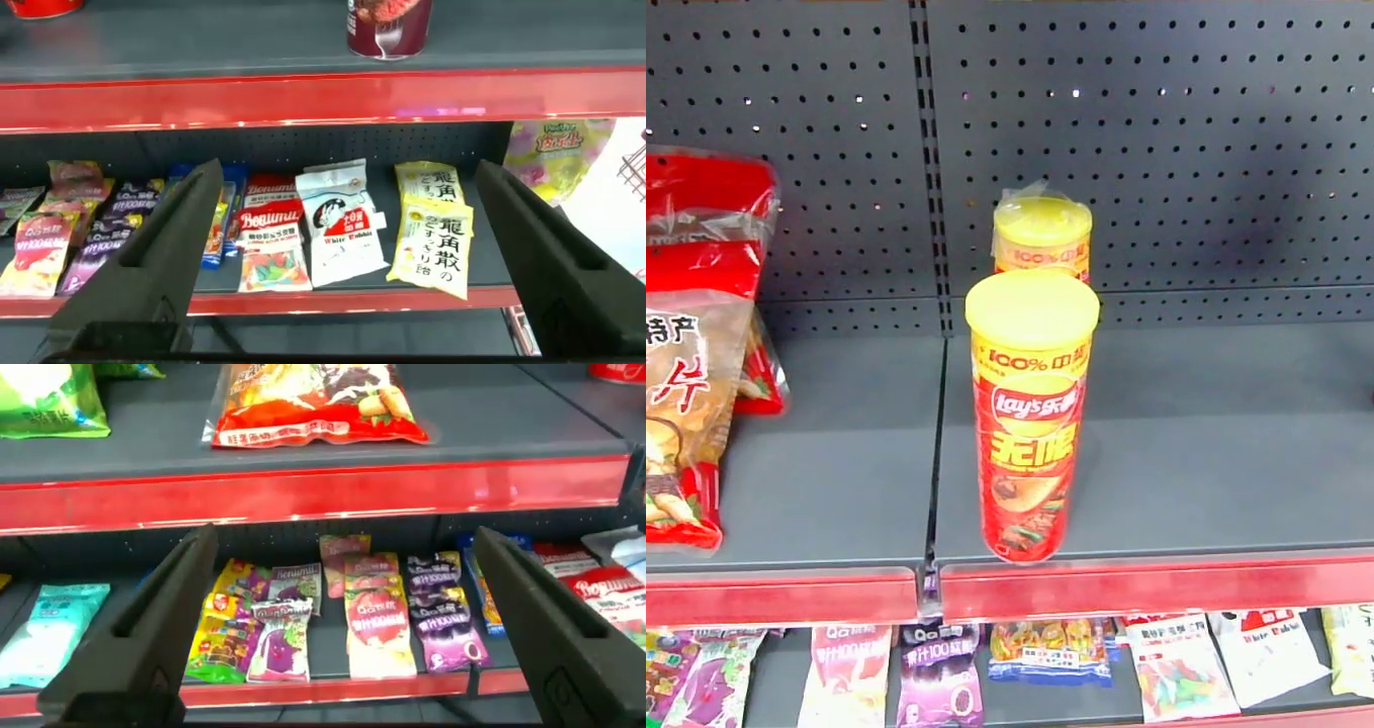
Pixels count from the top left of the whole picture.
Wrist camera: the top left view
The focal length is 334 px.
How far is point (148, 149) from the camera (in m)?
0.717
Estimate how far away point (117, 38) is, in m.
0.313
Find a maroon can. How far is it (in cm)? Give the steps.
Location: (390, 25)
Opposite edges: (347, 30), (428, 30)
Span in pixels = 428 - 347 = 81 px
Actual span ≈ 6.3 cm
Distance = focal length · actual span / span in pixels = 334 · 6.3 / 81 = 26.0 cm
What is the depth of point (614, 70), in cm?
26.2
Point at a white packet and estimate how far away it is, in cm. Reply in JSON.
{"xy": [344, 224], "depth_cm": 61.3}
